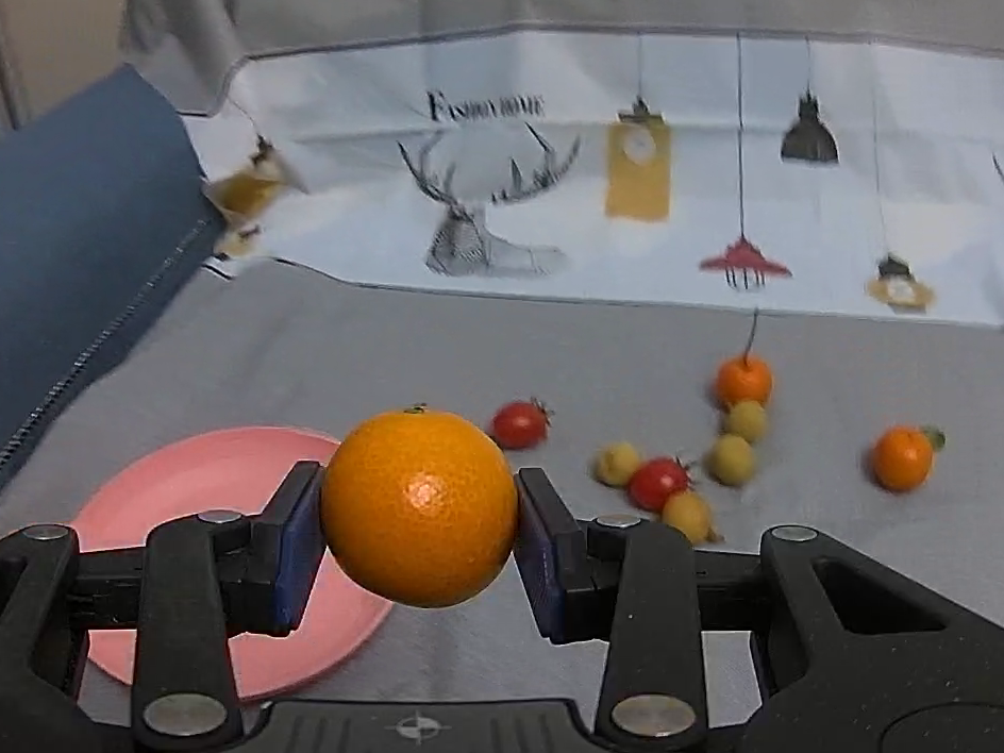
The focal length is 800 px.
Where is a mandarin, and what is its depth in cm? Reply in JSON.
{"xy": [419, 506], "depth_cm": 12.0}
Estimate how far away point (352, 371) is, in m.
0.578
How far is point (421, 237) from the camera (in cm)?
72.0
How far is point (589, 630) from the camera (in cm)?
9.5
